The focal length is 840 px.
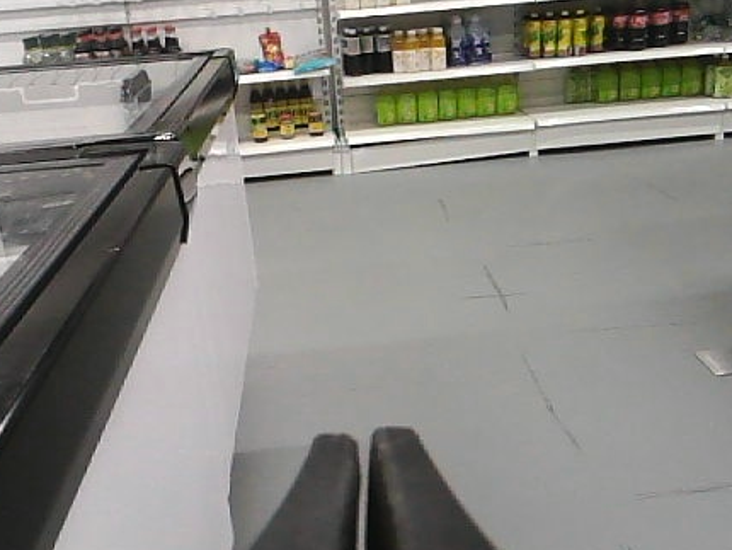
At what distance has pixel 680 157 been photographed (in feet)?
12.450

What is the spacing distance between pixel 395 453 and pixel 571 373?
2.031 metres

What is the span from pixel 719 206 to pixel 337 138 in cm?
172.3

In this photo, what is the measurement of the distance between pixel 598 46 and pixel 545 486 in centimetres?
289.2

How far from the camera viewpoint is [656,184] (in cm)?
343.8

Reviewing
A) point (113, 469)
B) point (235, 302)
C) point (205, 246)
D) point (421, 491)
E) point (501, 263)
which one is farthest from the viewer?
point (501, 263)

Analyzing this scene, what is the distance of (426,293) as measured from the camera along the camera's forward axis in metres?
2.593

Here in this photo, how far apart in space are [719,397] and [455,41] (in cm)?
246.5

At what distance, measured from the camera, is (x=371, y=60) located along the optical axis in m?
3.965

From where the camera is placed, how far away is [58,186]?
0.828m

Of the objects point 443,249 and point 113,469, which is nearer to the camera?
point 113,469

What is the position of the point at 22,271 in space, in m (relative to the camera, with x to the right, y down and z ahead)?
(-0.230, -0.002, 0.565)

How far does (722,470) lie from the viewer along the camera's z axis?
1672mm

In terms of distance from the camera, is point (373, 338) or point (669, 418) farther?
point (373, 338)

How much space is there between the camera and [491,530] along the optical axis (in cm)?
155.5

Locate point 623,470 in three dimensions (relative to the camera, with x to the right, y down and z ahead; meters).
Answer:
(0.518, 0.394, 1.694)

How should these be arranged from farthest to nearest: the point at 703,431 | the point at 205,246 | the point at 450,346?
the point at 450,346 > the point at 703,431 > the point at 205,246

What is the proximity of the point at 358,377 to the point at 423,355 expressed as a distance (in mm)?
196

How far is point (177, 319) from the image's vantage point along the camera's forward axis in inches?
35.18

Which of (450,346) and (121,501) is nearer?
(121,501)

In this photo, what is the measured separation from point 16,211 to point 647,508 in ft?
4.108

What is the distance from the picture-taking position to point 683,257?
269.3cm

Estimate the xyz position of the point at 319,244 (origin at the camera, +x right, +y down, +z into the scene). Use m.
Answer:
(-0.172, -0.113, 3.069)
